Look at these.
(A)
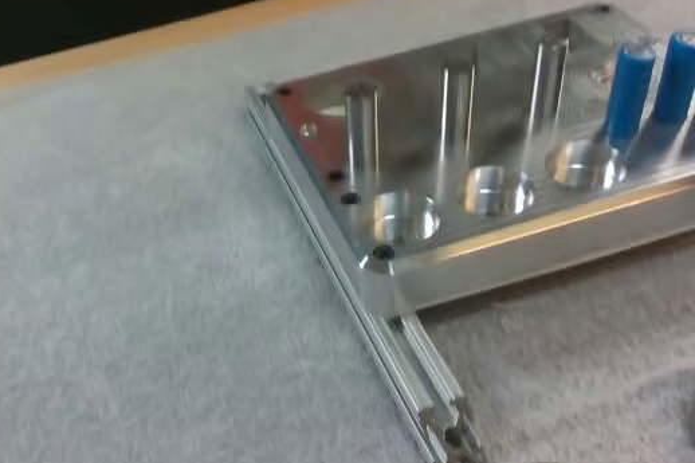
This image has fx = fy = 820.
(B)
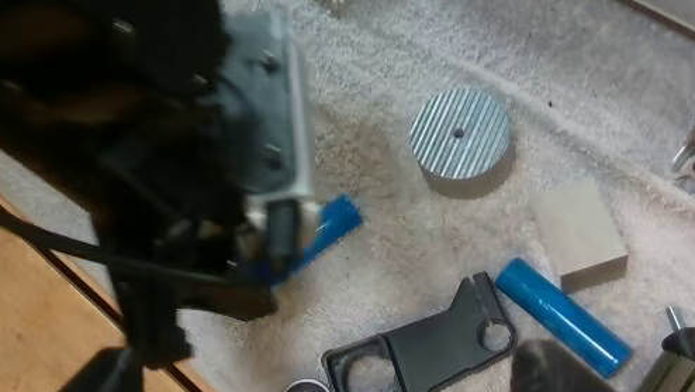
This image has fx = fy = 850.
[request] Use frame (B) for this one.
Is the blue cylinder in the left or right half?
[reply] right
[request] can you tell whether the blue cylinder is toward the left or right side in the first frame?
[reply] right
